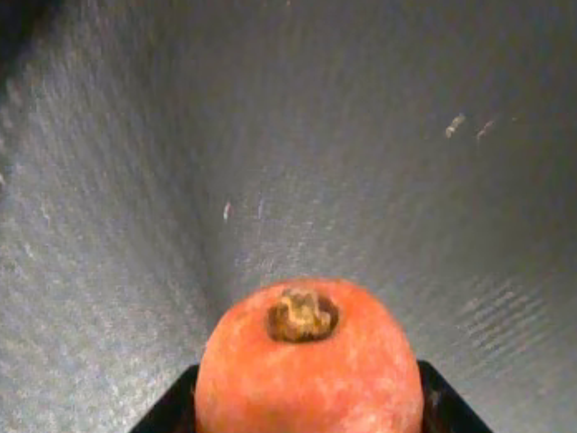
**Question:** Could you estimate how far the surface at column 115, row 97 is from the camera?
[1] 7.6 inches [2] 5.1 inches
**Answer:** [2]

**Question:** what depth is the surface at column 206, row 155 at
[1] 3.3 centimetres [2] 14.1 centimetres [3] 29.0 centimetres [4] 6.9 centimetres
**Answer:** [2]

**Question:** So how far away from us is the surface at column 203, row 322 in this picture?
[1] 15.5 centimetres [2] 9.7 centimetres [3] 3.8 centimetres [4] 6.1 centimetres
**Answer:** [1]

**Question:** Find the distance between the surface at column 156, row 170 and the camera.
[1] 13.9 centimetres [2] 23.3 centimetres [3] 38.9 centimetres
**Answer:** [1]

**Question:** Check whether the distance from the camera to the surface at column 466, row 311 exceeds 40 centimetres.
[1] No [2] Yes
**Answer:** [1]

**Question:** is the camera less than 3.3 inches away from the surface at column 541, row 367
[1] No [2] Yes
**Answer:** [1]

